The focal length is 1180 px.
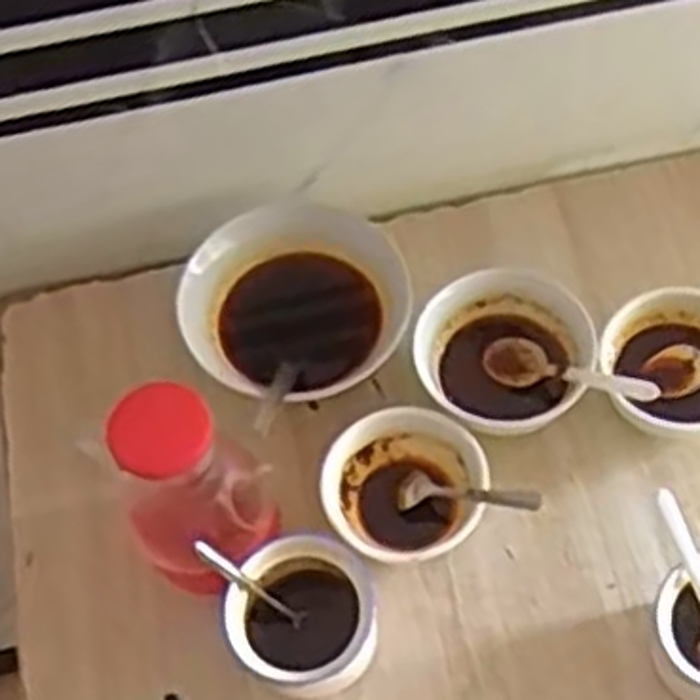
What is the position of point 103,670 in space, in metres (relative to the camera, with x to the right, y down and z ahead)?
(-0.144, 0.188, 0.699)

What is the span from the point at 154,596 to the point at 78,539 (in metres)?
0.070

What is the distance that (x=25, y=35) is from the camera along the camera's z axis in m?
0.675

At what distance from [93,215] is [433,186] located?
0.756 ft

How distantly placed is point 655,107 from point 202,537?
421mm

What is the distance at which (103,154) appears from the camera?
76.5 cm

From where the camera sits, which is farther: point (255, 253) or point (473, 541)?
point (255, 253)

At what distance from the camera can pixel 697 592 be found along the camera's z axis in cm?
64.0

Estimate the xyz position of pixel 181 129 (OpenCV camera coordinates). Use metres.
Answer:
(-0.103, -0.136, 0.759)

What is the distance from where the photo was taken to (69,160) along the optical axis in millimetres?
765

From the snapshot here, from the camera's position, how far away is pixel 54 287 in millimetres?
855

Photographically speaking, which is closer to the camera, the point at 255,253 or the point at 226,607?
the point at 226,607

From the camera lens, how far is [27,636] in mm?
718

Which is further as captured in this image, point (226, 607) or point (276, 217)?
point (276, 217)

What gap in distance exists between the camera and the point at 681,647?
0.639 metres

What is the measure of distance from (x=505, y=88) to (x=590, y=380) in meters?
0.203

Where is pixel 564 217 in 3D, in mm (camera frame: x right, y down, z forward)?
(159, -98, 871)

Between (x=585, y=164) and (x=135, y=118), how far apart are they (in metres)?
0.314

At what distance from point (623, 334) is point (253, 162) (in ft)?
0.874

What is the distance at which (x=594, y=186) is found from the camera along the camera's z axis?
0.860 m

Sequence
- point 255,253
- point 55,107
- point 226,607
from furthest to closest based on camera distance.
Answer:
point 255,253 > point 55,107 > point 226,607

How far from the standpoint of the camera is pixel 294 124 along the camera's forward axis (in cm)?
76.7

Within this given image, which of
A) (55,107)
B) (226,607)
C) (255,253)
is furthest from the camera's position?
(255,253)
